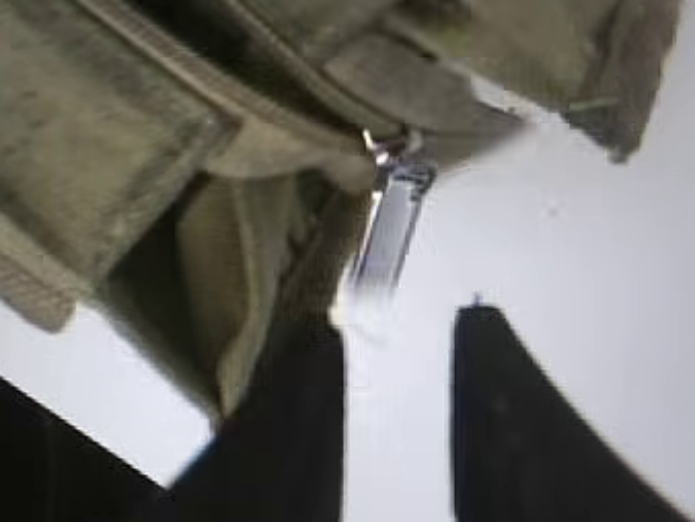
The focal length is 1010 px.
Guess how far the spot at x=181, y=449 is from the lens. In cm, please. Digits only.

36.1

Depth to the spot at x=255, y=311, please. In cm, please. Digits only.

15.0

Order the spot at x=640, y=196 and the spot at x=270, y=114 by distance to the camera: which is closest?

spot at x=270, y=114

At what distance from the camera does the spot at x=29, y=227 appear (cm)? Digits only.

14.7

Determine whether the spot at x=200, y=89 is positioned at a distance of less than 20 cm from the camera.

Yes.

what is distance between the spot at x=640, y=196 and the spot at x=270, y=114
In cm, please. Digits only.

19.8

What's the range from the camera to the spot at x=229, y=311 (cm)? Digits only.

15.1

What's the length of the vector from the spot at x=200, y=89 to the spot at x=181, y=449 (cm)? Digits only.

24.1

